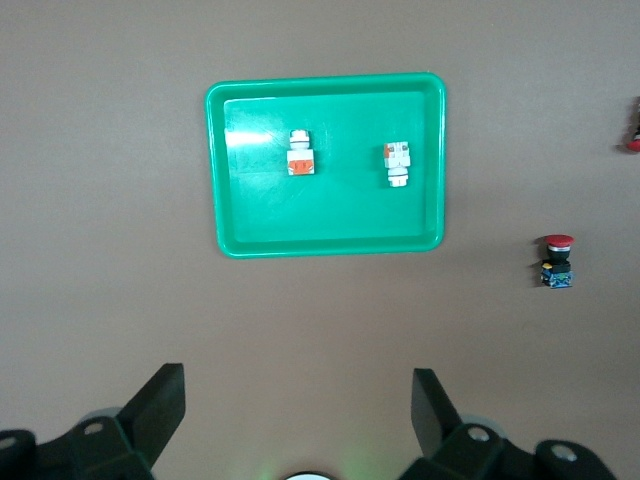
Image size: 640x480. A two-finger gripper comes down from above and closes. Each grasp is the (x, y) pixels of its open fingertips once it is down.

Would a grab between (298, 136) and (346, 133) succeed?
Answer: No

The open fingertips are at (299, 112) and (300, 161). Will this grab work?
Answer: No

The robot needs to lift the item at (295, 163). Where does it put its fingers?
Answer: [[281, 153], [320, 152]]

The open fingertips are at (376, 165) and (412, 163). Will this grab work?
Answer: Yes

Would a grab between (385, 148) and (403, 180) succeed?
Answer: No

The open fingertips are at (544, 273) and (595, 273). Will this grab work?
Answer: No

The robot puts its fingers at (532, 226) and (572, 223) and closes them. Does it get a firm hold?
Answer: No

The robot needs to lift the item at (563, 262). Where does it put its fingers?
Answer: [[528, 258], [573, 260]]

